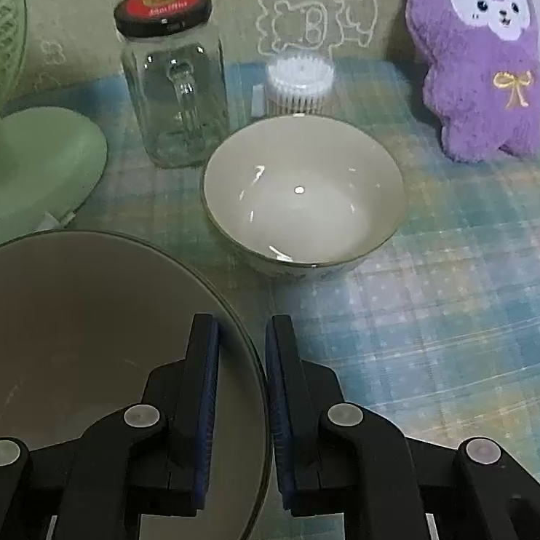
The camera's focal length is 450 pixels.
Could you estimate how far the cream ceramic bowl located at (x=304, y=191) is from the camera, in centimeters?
30.9 cm or so.
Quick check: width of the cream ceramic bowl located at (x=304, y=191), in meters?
0.116 m, roughly.
